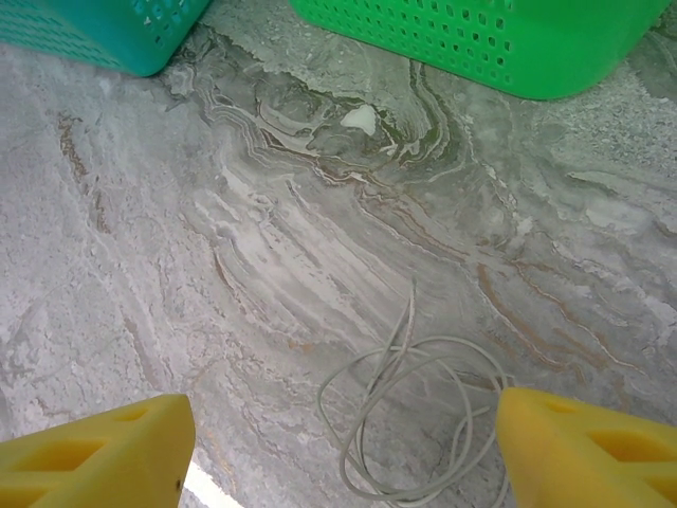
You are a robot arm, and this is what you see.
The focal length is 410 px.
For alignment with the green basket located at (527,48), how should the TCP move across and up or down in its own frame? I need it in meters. It's 0.075 m to the right and 0.077 m up.
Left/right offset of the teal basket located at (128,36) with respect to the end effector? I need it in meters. My estimate is 0.128 m to the left.
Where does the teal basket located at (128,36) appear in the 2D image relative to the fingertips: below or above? In the 2D image, the teal basket located at (128,36) is above the fingertips.
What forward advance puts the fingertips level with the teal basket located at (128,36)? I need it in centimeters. 21.2 cm from the fingertips.
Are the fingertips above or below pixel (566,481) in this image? In the image, the fingertips are above pixel (566,481).
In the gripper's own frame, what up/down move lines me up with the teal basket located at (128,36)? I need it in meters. The up/down move of the end effector in its own frame that lines it up with the teal basket located at (128,36) is 0.086 m up.
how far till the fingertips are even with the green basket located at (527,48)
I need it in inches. Approx. 4.6 in.
